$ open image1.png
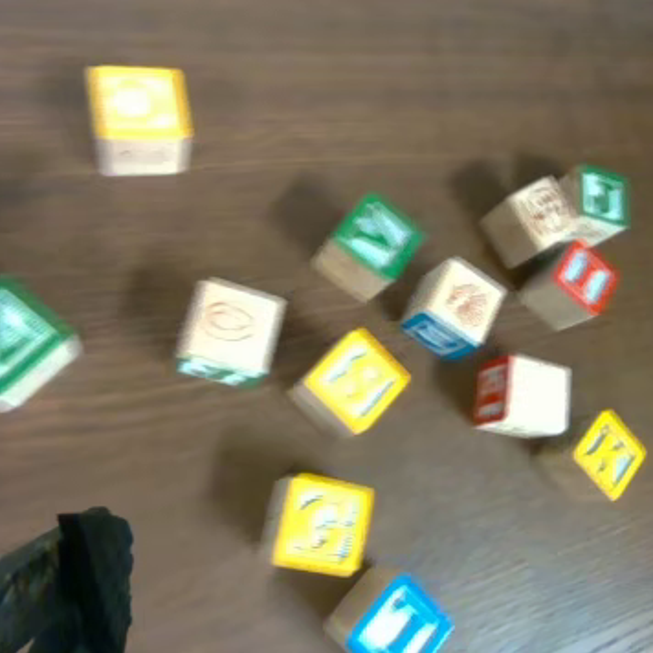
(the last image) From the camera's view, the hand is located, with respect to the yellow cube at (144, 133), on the right.
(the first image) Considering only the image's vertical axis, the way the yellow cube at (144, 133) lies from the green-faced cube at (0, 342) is up.
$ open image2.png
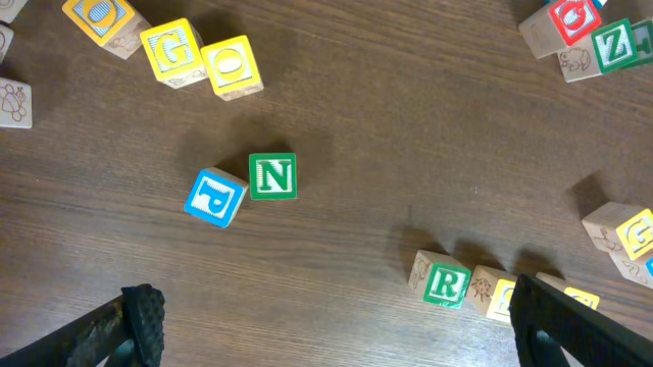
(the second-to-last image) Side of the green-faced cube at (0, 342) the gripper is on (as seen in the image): right
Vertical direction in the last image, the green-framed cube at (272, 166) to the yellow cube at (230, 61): up.
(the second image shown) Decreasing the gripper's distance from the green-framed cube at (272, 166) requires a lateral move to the left.
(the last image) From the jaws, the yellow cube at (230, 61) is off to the left as seen in the photo.
